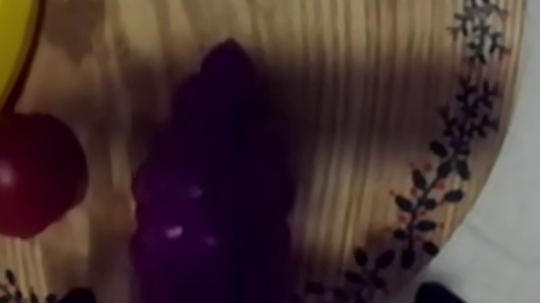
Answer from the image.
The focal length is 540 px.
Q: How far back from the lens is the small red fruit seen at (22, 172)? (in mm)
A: 185 mm.
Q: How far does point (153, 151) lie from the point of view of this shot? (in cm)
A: 18.9 cm.
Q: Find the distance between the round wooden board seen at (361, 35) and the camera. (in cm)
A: 20.2 cm.
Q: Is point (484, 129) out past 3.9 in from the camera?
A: Yes.
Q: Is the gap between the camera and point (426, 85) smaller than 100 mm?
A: No.
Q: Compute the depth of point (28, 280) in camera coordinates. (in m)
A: 0.239 m.
